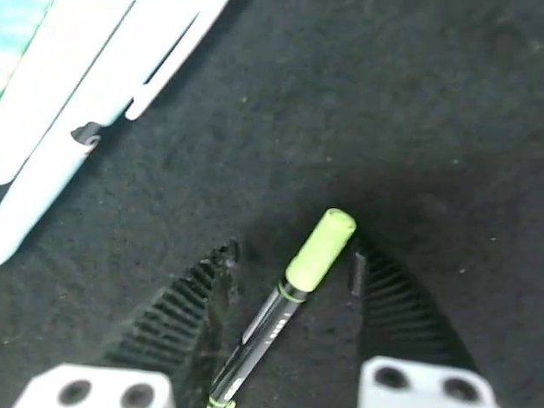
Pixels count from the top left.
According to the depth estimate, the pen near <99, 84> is 0.101 m from the camera.
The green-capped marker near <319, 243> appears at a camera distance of 0.116 m.
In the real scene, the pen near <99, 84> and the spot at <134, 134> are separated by 0.015 m, point to point.
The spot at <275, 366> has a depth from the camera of 0.154 m.
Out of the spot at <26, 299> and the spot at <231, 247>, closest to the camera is the spot at <231, 247>.
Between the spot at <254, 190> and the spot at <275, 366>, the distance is 0.080 m.
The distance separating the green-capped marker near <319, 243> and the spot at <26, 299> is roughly 0.114 m.
